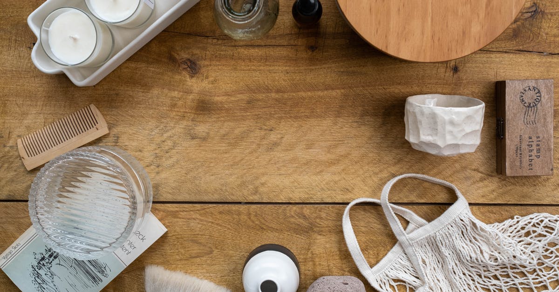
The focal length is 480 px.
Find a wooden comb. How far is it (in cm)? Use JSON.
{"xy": [62, 137], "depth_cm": 54.0}
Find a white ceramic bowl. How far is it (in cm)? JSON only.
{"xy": [444, 124], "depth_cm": 47.1}
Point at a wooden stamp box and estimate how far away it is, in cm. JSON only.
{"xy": [524, 127], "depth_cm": 51.2}
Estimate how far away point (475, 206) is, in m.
0.539
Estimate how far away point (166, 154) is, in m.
0.546
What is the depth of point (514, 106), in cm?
51.2
